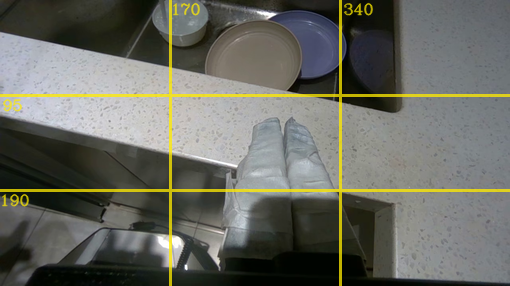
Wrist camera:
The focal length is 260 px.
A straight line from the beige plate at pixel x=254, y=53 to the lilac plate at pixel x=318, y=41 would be 0.152 meters long.
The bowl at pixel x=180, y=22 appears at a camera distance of 0.548 meters.
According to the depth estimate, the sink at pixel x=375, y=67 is 0.355 meters from the camera.
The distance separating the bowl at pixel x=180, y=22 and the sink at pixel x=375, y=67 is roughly 0.410 meters.
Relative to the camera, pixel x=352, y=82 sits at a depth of 0.441 meters.
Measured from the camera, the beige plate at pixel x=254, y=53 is 0.517 meters away.
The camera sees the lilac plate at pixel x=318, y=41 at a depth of 0.558 meters.
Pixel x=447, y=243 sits 0.214 meters from the camera.
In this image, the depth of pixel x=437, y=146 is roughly 0.251 meters.
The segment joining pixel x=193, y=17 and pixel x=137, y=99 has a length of 0.368 meters.
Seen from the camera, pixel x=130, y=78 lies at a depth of 0.269 meters.
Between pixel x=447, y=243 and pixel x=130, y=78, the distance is 0.336 meters.
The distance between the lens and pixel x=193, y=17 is 0.547 meters.
